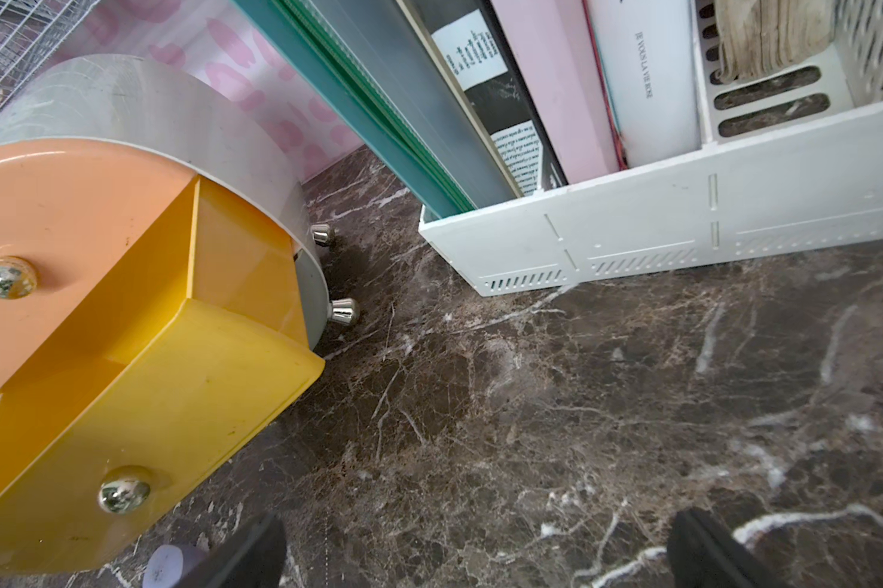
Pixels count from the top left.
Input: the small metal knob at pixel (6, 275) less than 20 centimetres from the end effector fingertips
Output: no
